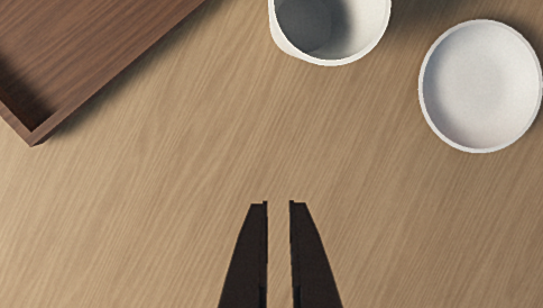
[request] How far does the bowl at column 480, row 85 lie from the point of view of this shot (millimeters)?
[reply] roughly 346 mm
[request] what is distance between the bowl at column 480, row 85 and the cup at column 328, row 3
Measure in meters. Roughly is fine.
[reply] roughly 0.13 m
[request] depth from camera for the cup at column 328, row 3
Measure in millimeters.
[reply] roughly 319 mm
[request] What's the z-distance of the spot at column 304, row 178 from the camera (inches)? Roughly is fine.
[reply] roughly 14 in
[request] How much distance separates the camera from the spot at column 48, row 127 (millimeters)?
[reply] roughly 300 mm
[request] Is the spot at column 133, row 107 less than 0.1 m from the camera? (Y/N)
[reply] N
